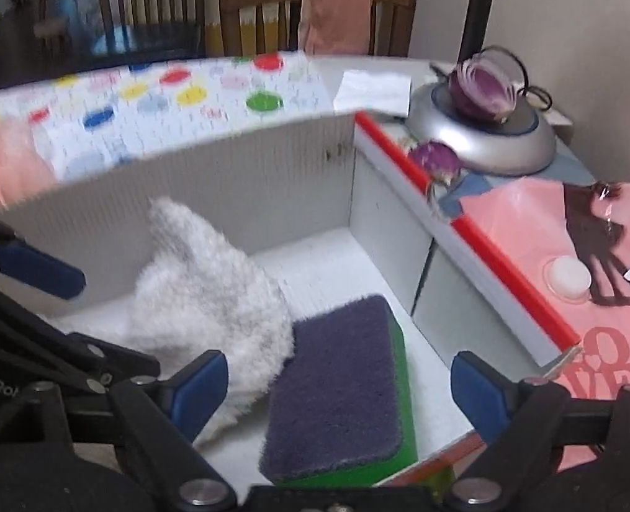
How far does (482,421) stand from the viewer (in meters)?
0.11

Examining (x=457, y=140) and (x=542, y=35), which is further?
(x=542, y=35)

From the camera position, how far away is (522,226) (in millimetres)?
348

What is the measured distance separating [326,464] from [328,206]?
203 millimetres

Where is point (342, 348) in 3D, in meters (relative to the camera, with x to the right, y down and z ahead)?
(0.014, 0.047, 0.231)

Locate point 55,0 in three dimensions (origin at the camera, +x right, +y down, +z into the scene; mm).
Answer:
(-1994, -1903, 2697)

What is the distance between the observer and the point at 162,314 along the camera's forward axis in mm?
250

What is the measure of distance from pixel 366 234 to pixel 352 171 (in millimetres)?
47

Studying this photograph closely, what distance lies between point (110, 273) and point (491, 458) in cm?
28.0

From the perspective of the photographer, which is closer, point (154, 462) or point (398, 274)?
point (154, 462)

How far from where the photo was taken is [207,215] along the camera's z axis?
0.30 metres

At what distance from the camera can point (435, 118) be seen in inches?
17.42

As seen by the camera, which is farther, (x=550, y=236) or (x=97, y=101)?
(x=97, y=101)

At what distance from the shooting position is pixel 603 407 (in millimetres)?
85

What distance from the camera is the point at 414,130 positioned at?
45.8 centimetres

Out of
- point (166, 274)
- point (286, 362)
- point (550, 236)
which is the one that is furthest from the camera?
point (550, 236)

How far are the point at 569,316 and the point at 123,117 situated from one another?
49.0cm

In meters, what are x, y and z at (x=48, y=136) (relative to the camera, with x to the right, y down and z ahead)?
(-0.314, -0.137, 0.464)

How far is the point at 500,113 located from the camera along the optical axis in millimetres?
408

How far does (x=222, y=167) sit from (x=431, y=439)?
207 millimetres

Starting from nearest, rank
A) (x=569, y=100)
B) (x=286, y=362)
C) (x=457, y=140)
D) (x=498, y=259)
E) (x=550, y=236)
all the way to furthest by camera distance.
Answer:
(x=498, y=259) < (x=286, y=362) < (x=550, y=236) < (x=457, y=140) < (x=569, y=100)

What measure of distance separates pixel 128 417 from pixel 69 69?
2.81 m

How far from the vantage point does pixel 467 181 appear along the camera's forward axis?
413mm
